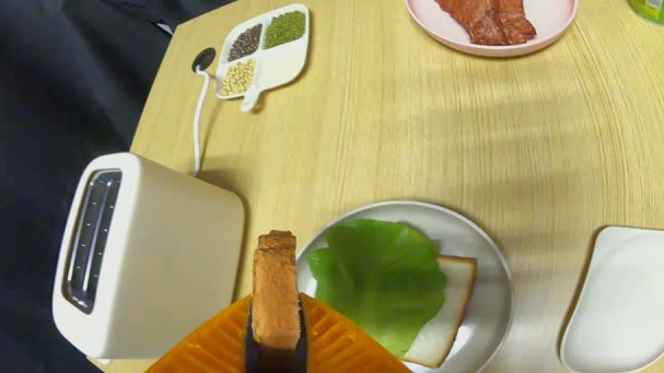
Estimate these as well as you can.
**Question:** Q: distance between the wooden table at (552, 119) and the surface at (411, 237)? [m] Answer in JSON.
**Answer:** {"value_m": 0.180}

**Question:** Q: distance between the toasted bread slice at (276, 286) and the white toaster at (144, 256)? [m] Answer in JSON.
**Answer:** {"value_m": 0.196}

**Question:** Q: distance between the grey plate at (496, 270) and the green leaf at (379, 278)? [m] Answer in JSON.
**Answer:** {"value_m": 0.096}

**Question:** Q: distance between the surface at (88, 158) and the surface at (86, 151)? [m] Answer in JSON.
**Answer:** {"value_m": 0.021}

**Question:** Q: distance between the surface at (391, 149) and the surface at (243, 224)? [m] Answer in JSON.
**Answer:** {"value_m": 0.190}

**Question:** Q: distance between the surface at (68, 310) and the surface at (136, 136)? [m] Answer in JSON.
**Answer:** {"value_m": 0.442}

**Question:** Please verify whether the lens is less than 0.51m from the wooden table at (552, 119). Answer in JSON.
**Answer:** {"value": true}

